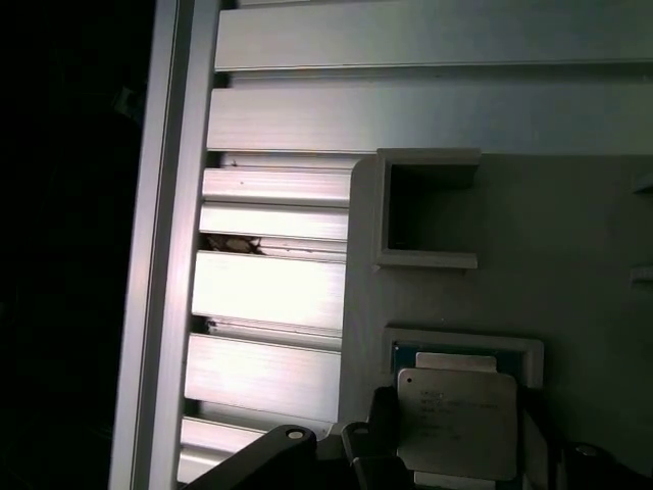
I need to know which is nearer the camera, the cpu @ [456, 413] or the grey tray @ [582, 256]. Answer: the grey tray
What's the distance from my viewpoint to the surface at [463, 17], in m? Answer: 0.144 m
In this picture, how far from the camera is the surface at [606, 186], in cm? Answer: 12.1 cm
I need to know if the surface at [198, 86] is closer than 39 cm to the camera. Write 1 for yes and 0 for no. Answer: 1
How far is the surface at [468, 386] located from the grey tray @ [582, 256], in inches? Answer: 2.3 in
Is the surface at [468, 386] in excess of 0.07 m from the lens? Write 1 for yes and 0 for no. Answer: 1
